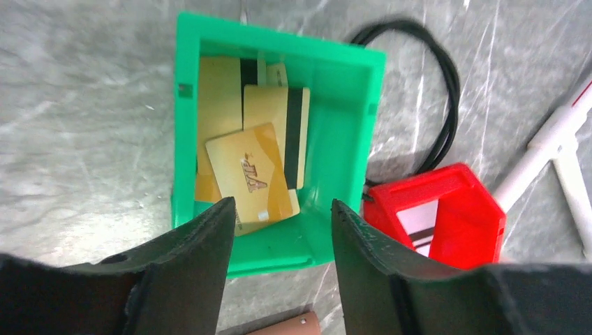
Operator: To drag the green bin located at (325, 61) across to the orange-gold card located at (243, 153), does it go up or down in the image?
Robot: down
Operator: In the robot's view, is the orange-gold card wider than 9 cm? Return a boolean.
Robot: false
